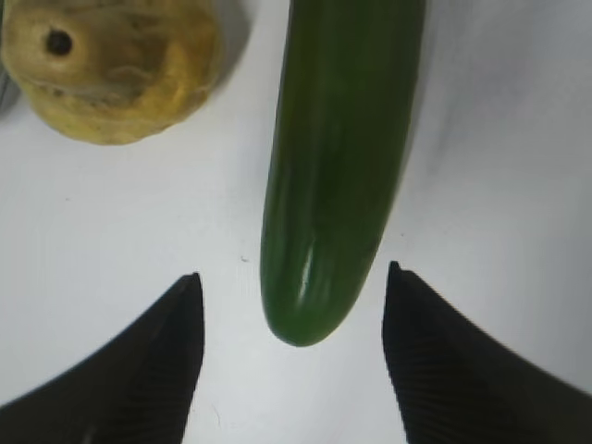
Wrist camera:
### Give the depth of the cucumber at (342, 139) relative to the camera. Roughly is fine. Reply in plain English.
Approximately 151 mm.

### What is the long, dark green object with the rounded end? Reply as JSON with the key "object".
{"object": "cucumber"}

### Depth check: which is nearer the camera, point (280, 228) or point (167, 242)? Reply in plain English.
Going with point (280, 228).

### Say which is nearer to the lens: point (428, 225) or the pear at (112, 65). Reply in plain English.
The pear at (112, 65) is nearer the lens.

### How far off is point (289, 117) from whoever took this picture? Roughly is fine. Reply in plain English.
158 mm or so.

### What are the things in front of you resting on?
A white surface

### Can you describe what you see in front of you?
A long, dark green cucumber lies on a white surface, running out of the top of the view. To its left, in the upper left corner, is a rounded yellow object with a dark spot, partly cut off. The two dark fingers of my gripper show at the bottom.

